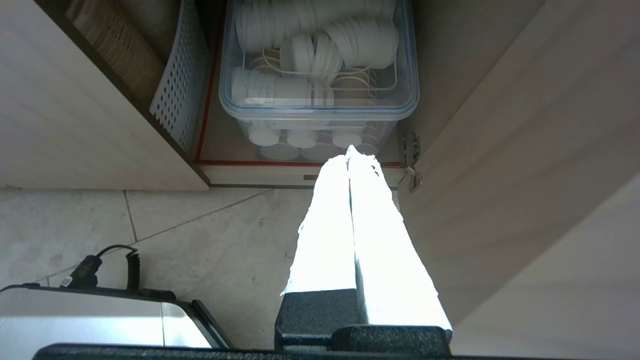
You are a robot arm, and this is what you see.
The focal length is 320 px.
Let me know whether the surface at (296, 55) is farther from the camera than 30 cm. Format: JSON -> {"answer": true}
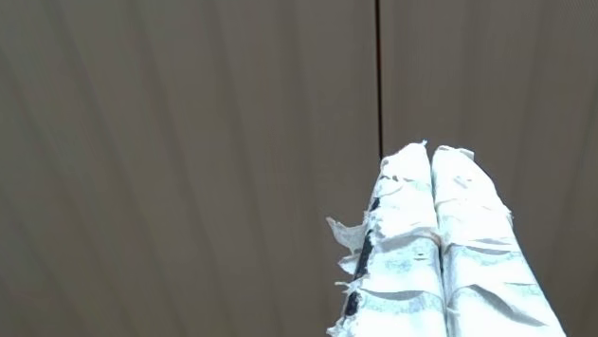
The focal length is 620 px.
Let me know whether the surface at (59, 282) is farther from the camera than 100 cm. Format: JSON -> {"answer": false}
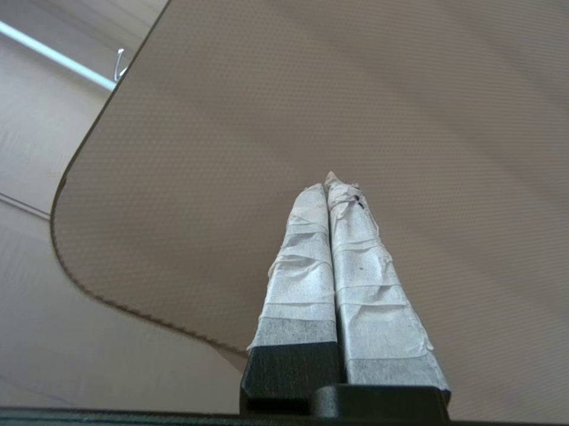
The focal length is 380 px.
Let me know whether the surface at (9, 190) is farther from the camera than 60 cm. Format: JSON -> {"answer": true}
